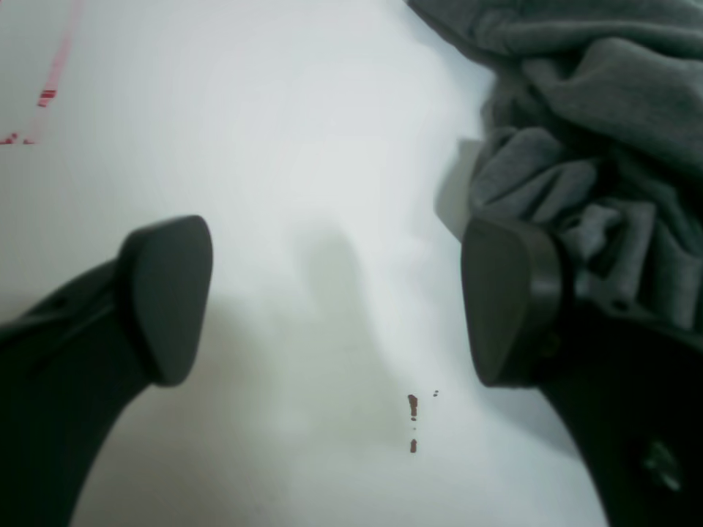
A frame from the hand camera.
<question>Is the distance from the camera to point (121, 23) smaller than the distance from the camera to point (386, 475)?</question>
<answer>No.</answer>
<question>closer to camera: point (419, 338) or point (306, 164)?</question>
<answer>Point (419, 338).</answer>
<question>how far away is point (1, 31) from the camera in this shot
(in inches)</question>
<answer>About 11.8 inches.</answer>
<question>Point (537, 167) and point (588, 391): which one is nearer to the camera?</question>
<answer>Point (588, 391).</answer>
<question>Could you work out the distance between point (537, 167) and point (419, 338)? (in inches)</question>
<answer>About 3.9 inches.</answer>
